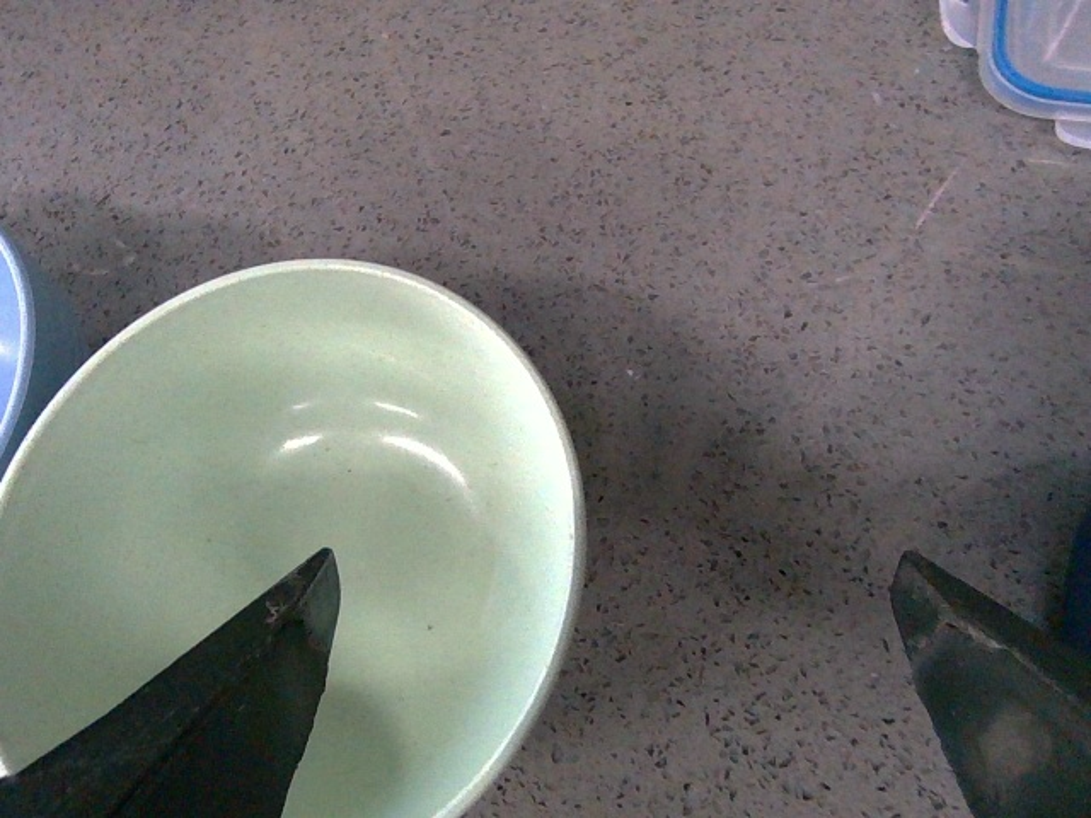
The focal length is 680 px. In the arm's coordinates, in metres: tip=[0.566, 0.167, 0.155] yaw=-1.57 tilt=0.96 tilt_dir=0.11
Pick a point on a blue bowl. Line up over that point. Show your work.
Blue bowl: pixel (43, 350)
Going straight down, the gripper lands at: (620, 641)
Error right in the image: about -0.141 m
Error up in the image: about 0.062 m
Image right, in the arm's axes = (cos(yaw), sin(yaw)) = (cos(-1.57), sin(-1.57)) = (0.001, -1.000)
Image up, in the arm's axes = (-sin(yaw), cos(yaw)) = (1.000, 0.001)
Move = error right * image right + error up * image up = -0.141 * (0.001, -1.000) + 0.062 * (1.000, 0.001) = (0.062, 0.141) m
Target = tip + move = (0.566, 0.167) + (0.062, 0.141) = (0.628, 0.308) m
Distance to move = sqrt(0.062^2 + 0.141^2) = 0.154 m
Lined up already (within 0.02 m)? 0.154 >= 0.02, so no
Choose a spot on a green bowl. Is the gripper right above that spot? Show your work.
Green bowl: pixel (297, 408)
Going straight down, the gripper lands at: (620, 641)
Error right in the image: about -0.091 m
Error up in the image: about 0.061 m
Image right, in the arm's axes = (cos(yaw), sin(yaw)) = (cos(-1.57), sin(-1.57)) = (0.001, -1.000)
Image up, in the arm's axes = (-sin(yaw), cos(yaw)) = (1.000, 0.001)
Move = error right * image right + error up * image up = -0.091 * (0.001, -1.000) + 0.061 * (1.000, 0.001) = (0.061, 0.091) m
Target = tip + move = (0.566, 0.167) + (0.061, 0.091) = (0.627, 0.258) m
Distance to move = sqrt(0.061^2 + 0.091^2) = 0.110 m
Lined up (within 0.02 m)? 0.110 >= 0.02, so no
